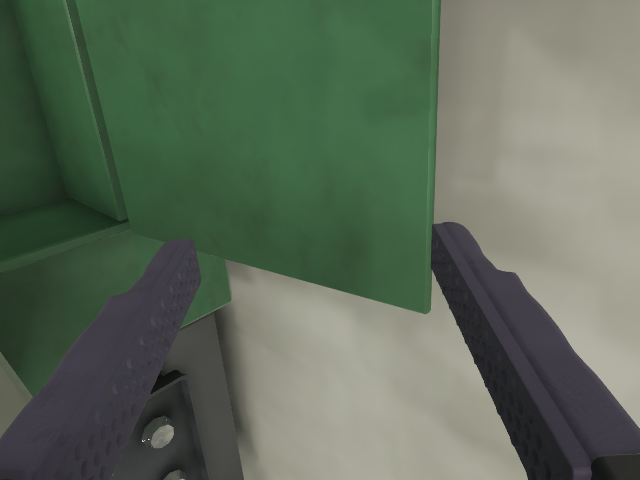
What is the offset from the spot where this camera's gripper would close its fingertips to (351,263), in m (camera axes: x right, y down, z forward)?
(0.024, 0.012, 0.174)

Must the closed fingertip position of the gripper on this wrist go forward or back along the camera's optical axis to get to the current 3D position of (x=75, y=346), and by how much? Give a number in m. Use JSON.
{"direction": "back", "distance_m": 0.058}

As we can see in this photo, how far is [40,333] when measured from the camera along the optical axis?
599mm

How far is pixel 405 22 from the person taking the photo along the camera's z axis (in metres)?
0.258

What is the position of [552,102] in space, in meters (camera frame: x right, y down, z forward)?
(0.199, -0.117, 0.413)

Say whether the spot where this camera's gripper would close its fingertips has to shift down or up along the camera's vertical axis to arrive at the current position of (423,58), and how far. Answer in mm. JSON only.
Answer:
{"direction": "up", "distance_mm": 102}

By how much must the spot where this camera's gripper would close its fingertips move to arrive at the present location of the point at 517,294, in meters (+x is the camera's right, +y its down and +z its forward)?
(0.050, 0.009, -0.050)

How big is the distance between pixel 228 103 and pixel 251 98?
0.076 feet

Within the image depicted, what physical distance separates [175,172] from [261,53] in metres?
0.145

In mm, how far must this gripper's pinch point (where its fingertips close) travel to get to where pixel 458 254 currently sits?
51

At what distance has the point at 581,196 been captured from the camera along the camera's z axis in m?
0.422

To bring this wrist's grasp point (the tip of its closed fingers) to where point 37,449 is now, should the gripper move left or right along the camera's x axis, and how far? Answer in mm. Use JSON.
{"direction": "left", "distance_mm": 46}

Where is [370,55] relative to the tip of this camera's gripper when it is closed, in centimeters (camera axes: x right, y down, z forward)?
(3.1, -11.0, 10.8)

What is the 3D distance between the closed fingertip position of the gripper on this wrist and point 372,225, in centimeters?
15.6

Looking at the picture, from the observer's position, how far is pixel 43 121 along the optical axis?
21.49 inches

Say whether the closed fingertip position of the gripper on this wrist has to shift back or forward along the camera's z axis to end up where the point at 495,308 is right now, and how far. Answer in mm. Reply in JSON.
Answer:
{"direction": "back", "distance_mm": 55}

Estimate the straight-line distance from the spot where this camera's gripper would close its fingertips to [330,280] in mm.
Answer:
193

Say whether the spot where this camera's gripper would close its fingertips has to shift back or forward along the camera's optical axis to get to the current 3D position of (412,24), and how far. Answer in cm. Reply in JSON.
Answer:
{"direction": "forward", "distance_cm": 8.8}

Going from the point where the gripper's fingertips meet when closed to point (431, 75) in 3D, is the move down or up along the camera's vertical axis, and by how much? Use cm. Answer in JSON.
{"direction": "up", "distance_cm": 9.3}

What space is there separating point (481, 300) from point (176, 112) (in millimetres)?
331
